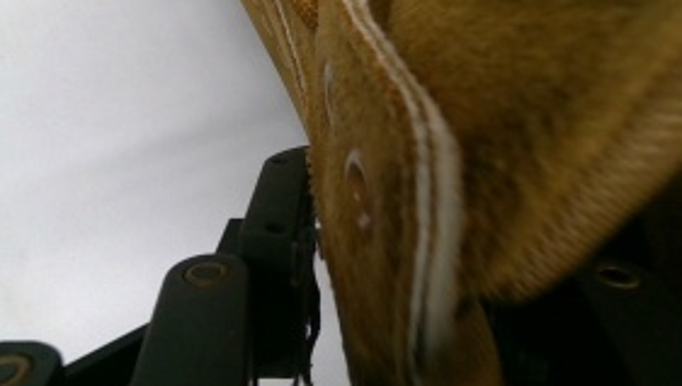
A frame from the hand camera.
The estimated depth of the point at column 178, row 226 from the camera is 20.0 cm.
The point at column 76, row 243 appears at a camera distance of 19.9 cm.
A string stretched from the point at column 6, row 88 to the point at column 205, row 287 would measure 16.5 cm.
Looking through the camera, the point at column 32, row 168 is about 19.3 cm away.
